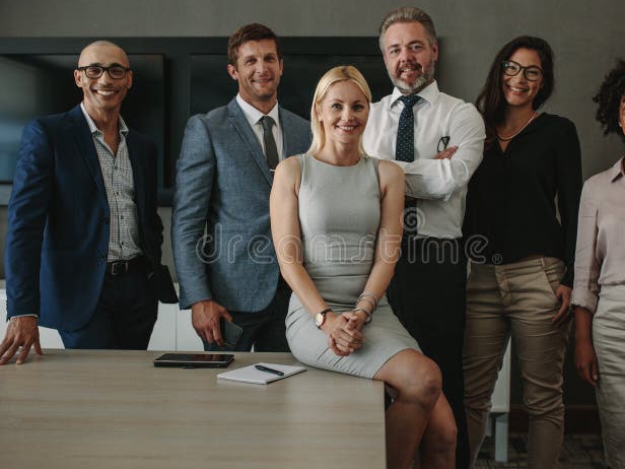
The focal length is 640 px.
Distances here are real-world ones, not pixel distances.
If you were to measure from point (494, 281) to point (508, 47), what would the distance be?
80cm

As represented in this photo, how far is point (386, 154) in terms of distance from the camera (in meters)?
2.10

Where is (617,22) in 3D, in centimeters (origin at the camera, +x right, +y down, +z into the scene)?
(164, -114, 339)

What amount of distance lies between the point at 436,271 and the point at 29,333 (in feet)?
3.84

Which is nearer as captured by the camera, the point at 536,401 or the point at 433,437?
the point at 433,437

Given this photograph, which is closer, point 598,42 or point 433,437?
point 433,437

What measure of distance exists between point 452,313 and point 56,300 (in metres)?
1.24

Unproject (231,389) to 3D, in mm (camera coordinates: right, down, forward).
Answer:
(-178, 343, 1442)

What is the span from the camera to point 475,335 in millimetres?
2188

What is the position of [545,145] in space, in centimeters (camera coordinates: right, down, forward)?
(77, -29, 210)

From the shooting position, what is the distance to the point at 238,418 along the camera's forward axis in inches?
49.0

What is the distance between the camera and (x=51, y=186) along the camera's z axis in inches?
80.1

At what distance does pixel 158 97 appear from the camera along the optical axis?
11.8 feet

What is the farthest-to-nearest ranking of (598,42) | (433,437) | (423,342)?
(598,42) > (423,342) > (433,437)

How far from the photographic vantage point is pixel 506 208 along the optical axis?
2.11m

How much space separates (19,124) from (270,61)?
2.11m

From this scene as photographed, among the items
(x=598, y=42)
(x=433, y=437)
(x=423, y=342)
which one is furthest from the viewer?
(x=598, y=42)

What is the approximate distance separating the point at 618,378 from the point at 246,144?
1.37 metres

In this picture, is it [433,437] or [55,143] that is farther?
[55,143]

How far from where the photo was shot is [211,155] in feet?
6.95

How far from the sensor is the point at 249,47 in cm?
216

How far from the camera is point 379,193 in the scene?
1.82 meters

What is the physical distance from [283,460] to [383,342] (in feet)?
1.90
